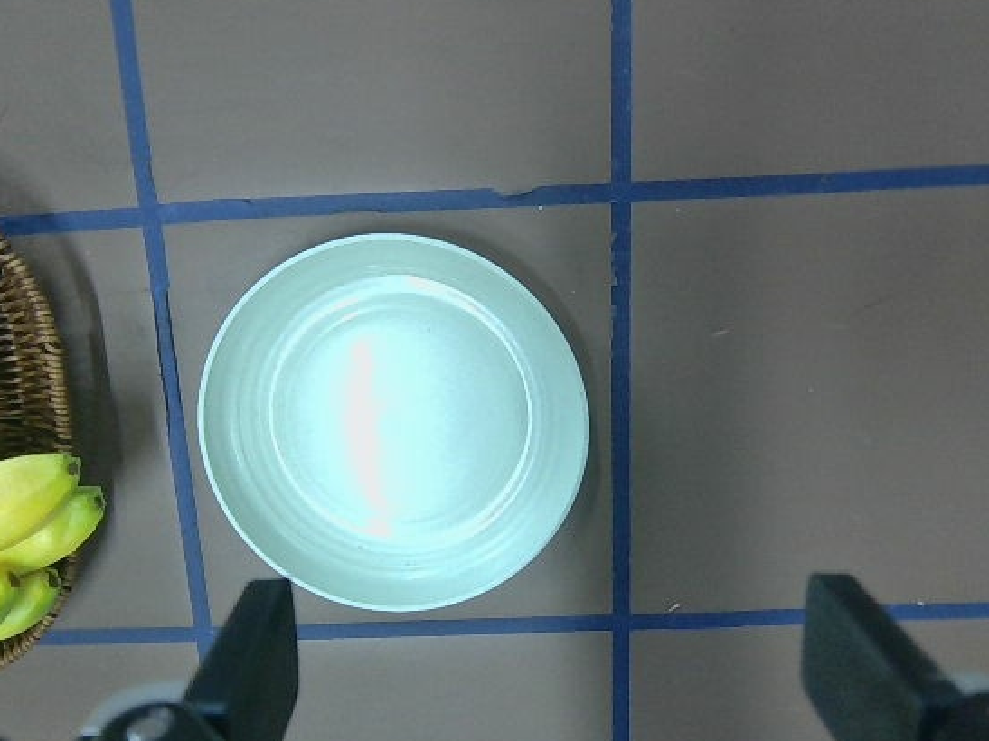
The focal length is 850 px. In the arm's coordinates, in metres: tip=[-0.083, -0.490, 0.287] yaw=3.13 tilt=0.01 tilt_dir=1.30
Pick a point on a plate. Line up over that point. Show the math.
Plate: pixel (395, 423)
Spot straight below the gripper: (525, 347)
Error right in the image ≈ -0.069 m
Error up in the image ≈ -0.041 m
Image right, in the arm's axes = (cos(yaw), sin(yaw)) = (cos(3.13), sin(3.13)) = (-1.000, 0.012)
Image up, in the arm's axes = (-sin(yaw), cos(yaw)) = (-0.012, -1.000)
Move = error right × image right + error up × image up = -0.069 × (-1.000, 0.012) + (-0.041) × (-0.012, -1.000) = (0.069, 0.040) m
Goal = tip + move = (-0.083, -0.490) + (0.069, 0.040) = (-0.014, -0.450) m
Length of the move = √(0.069² + 0.040²) = 0.080 m
Lined up before moving (within 0.02 m)? 0.080 ≥ 0.02, so no
